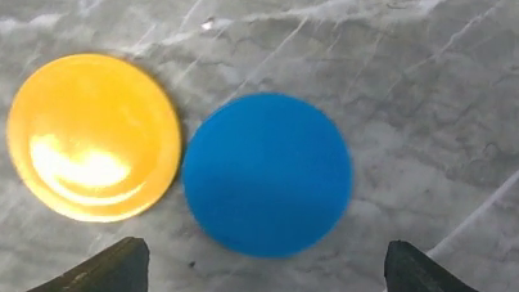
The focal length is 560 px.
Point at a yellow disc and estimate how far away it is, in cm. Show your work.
Pixel: (91, 125)
Edges: (8, 138), (180, 138)
Size in pixels = 180 - 8 = 172 px
Real size ~ 5.0 cm
Distance from the camera = focal length * real size / size in pixels = 560 * 5.0 / 172 = 16.3 cm
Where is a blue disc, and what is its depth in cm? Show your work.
Pixel: (265, 156)
Edges: (183, 175), (351, 175)
Size in pixels = 351 - 183 = 168 px
Real size ~ 5.0 cm
Distance from the camera = focal length * real size / size in pixels = 560 * 5.0 / 168 = 16.7 cm
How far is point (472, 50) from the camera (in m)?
0.163
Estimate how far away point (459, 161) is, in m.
0.171
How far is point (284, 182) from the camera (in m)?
0.166
